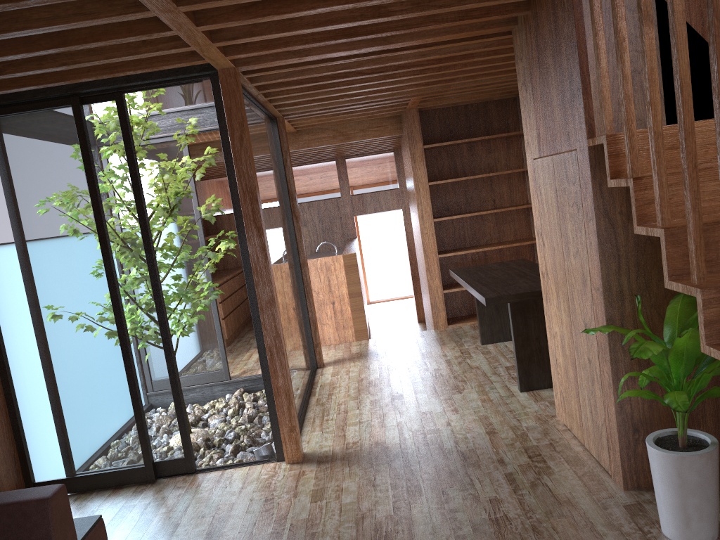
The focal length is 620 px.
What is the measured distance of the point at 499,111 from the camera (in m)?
6.71

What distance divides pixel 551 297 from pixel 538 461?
0.91 metres

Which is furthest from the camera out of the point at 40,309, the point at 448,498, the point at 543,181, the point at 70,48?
the point at 40,309

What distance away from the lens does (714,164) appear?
2.46m

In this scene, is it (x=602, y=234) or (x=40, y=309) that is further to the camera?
(x=40, y=309)

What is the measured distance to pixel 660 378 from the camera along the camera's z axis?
2462 mm

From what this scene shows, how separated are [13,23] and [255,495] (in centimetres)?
247

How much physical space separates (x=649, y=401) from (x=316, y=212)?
21.7ft

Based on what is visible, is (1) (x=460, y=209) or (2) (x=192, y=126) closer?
(2) (x=192, y=126)

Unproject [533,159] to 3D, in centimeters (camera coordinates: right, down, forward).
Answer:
(92, -64, 350)

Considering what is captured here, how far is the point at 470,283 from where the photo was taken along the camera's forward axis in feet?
15.9

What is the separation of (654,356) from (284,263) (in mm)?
3045

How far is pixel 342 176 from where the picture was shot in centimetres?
887

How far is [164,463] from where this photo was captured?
377 cm

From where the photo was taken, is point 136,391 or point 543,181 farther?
point 136,391

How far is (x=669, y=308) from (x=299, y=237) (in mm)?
3625

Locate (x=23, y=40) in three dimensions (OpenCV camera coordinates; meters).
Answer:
(-1.45, -0.98, 2.61)

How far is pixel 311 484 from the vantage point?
338 centimetres

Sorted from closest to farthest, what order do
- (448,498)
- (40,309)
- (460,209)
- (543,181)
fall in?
(448,498) → (543,181) → (40,309) → (460,209)

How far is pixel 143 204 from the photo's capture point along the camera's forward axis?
357 cm

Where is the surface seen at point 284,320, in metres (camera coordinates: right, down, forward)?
(-0.60, 0.33, 4.37)

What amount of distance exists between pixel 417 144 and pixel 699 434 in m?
4.43

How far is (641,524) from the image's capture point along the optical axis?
2565 mm
